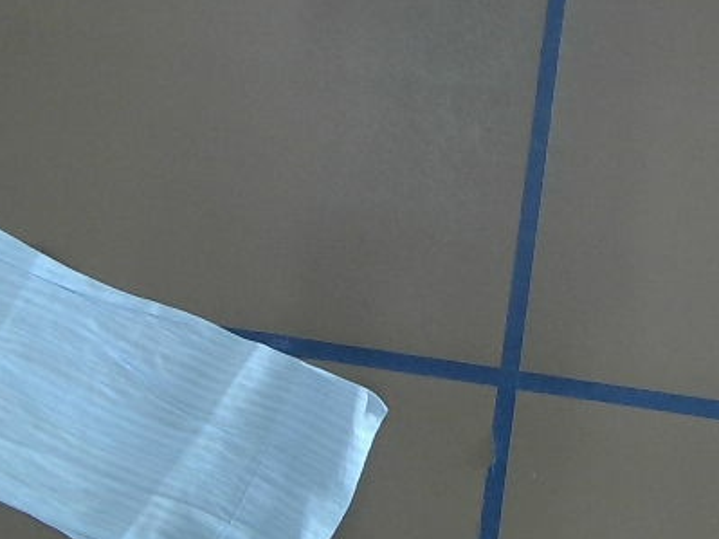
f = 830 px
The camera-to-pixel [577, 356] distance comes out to 42.7 cm.
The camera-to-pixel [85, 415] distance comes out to 43.0 cm.
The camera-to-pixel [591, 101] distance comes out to 46.3 cm.
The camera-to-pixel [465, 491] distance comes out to 41.3 cm.
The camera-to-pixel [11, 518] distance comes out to 41.9 cm.
